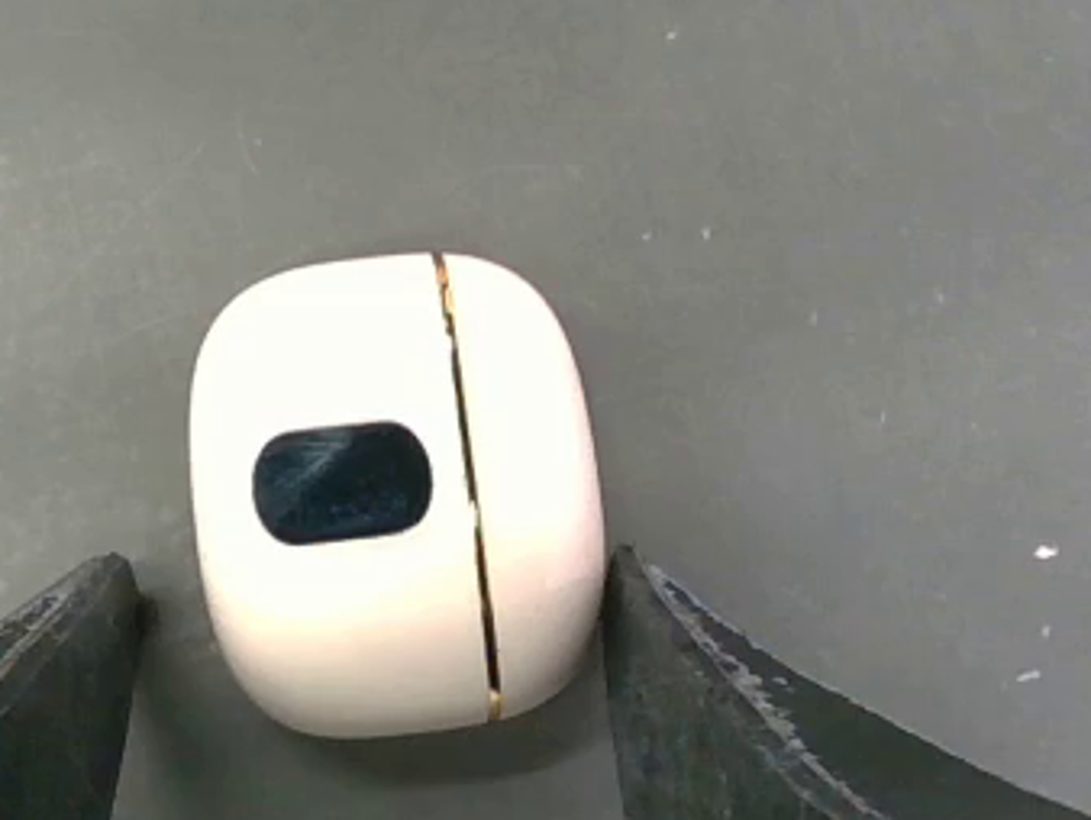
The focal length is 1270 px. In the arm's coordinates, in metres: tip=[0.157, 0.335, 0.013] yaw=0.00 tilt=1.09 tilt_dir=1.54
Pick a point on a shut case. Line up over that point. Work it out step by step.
Shut case: pixel (398, 489)
Going straight down, the gripper lands at: (371, 592)
Offset right in the image ≈ 0.002 m
Offset up in the image ≈ 0.009 m
Image right, in the arm's axes = (cos(yaw), sin(yaw)) = (cos(0.00), sin(0.00)) = (1.000, 0.000)
Image up, in the arm's axes = (-sin(yaw), cos(yaw)) = (0.000, 1.000)
Move = offset right × image right + offset up × image up = 0.002 × (1.000, 0.000) + 0.009 × (0.000, 1.000) = (0.002, 0.009) m
Target = tip + move = (0.157, 0.335) + (0.002, 0.009) = (0.159, 0.344) m
Length of the move = √(0.002² + 0.009²) = 0.009 m
Lined up already (within 0.02 m)? 0.009 < 0.02, so yes
